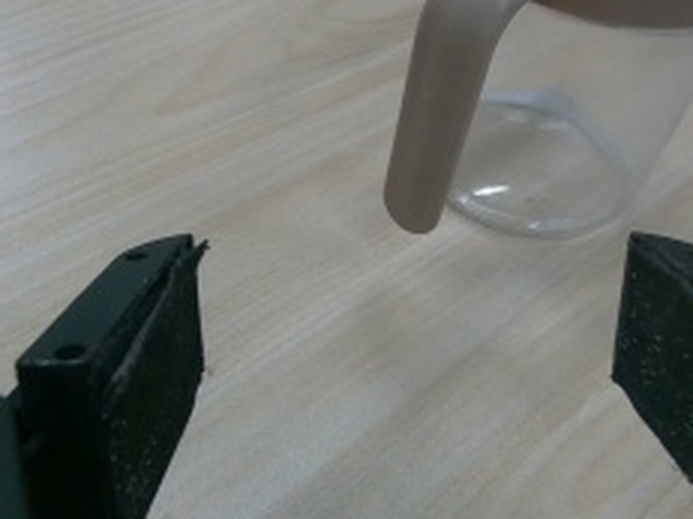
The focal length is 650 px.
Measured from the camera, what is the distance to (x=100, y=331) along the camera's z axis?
71 millimetres

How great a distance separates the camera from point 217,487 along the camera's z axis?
0.147 metres

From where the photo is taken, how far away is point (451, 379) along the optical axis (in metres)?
0.169

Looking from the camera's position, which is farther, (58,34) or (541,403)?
(58,34)

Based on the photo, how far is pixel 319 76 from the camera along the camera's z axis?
0.246 metres

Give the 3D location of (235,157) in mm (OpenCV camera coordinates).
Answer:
(-37, -34, 216)

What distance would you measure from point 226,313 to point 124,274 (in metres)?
0.093

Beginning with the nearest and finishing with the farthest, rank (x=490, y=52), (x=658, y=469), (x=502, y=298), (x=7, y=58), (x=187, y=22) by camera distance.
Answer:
(x=490, y=52)
(x=658, y=469)
(x=502, y=298)
(x=7, y=58)
(x=187, y=22)

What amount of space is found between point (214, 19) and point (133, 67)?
4.4 centimetres

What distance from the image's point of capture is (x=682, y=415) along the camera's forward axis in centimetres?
8.5

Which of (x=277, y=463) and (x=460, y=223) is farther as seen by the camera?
(x=460, y=223)

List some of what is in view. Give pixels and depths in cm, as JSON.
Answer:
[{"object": "jug", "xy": [595, 61], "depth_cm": 15.1}]

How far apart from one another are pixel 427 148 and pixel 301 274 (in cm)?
5.6

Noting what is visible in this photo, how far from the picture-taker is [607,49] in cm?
14.8

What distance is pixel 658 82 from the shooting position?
157 mm

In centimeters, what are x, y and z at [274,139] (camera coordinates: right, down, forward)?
(-2.5, -4.1, 22.3)

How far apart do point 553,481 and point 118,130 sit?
17.1 cm

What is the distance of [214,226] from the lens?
19.6 cm
